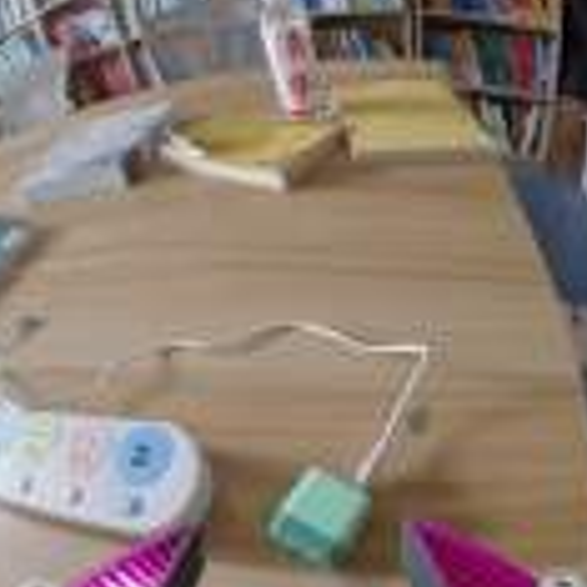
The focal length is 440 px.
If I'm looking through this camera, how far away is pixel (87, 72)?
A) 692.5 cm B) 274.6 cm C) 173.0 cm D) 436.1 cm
C) 173.0 cm
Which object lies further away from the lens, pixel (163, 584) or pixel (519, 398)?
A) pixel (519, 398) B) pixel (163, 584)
A) pixel (519, 398)
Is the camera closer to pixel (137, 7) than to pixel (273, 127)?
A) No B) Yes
A) No
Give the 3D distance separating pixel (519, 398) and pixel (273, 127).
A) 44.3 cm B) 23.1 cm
A) 44.3 cm
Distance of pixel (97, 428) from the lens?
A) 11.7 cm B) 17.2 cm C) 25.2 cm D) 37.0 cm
C) 25.2 cm
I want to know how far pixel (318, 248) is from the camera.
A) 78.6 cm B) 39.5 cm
B) 39.5 cm
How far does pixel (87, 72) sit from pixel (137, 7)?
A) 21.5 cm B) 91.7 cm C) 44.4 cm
C) 44.4 cm
